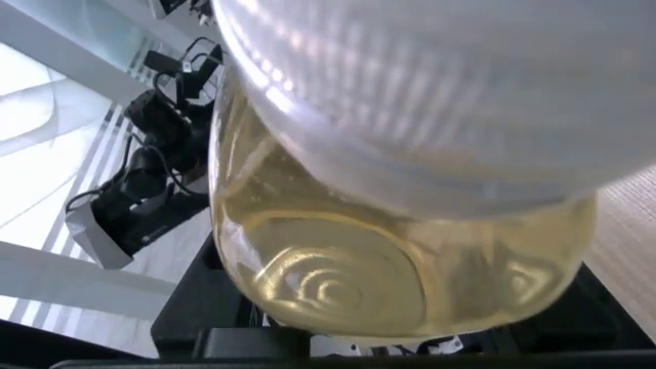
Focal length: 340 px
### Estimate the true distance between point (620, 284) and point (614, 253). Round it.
That's roughly 3 cm.

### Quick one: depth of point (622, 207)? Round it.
Roughly 31 cm from the viewpoint.

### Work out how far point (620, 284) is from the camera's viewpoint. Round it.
The camera is 29 cm from point (620, 284).

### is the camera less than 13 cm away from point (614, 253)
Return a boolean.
false

